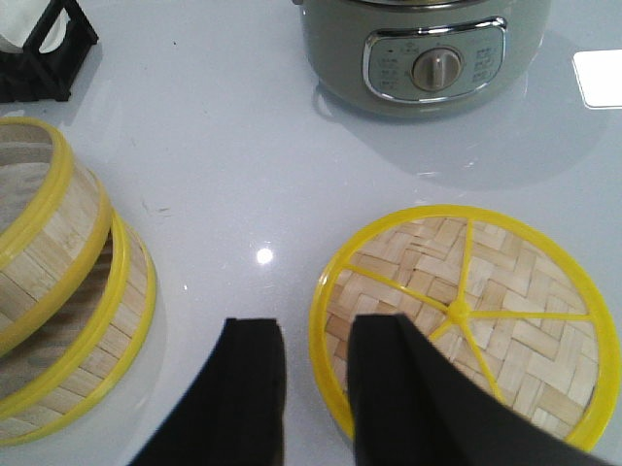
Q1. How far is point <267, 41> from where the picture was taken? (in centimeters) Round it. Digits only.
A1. 60

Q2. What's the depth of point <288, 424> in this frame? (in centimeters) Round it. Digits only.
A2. 35

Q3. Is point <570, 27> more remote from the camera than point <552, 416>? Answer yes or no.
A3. yes

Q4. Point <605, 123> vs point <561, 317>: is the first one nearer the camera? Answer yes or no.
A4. no

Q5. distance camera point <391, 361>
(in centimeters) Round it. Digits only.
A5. 9

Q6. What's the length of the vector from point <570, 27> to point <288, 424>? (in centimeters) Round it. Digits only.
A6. 51

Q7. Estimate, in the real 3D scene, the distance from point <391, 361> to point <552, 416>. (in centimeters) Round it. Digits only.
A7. 28

